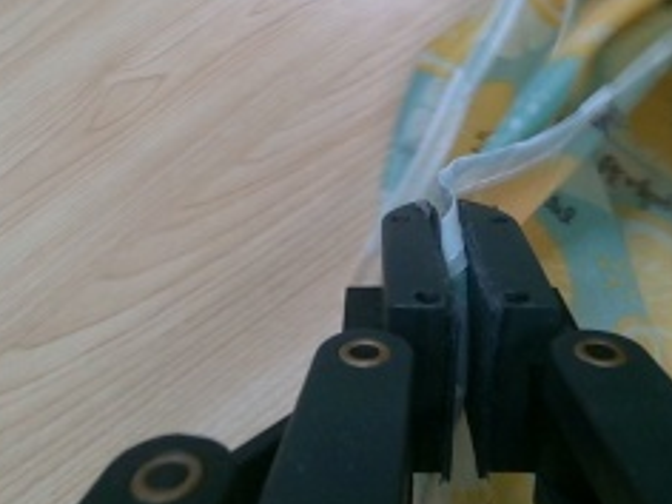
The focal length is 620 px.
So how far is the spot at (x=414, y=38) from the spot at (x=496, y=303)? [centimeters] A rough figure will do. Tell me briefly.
About 15 centimetres.
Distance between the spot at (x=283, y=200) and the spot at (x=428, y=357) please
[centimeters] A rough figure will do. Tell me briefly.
About 11 centimetres, straight-line.
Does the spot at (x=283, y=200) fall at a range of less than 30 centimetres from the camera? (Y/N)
Y.
